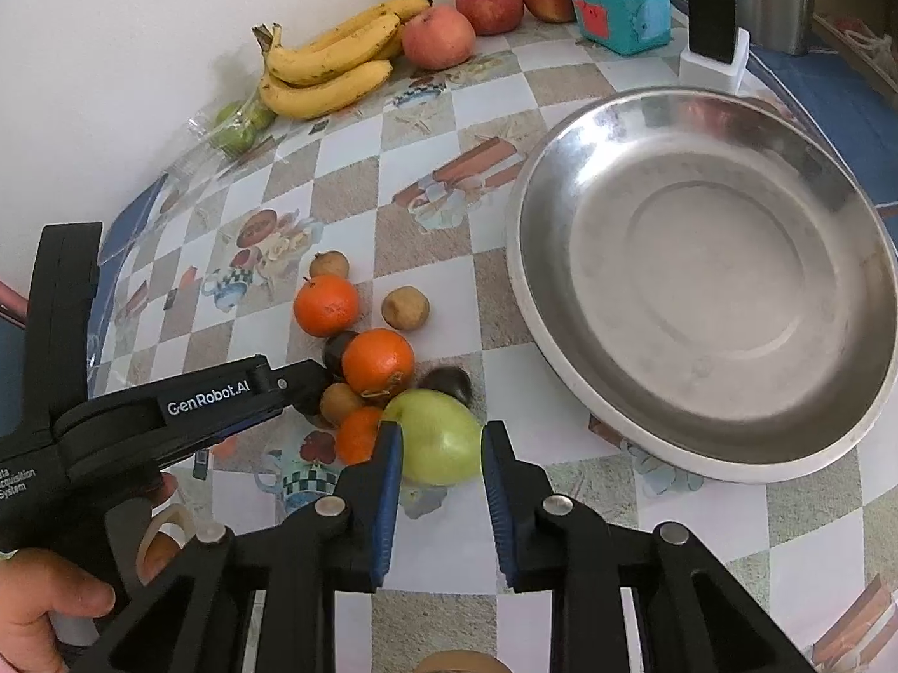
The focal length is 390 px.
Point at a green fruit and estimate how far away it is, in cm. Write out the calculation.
Location: (440, 430)
Edges: (419, 389), (454, 484)
Apparent size = sqrt((454 - 419)^2 + (484 - 389)^2) = 101 px
Physical size ≈ 4.2 cm
Depth = focal length * physical size / apparent size = 390 * 4.2 / 101 = 16.2 cm
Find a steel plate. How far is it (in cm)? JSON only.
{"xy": [705, 279], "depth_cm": 17.0}
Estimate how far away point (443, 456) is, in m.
0.148
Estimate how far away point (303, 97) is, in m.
0.350
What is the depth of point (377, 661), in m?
0.150
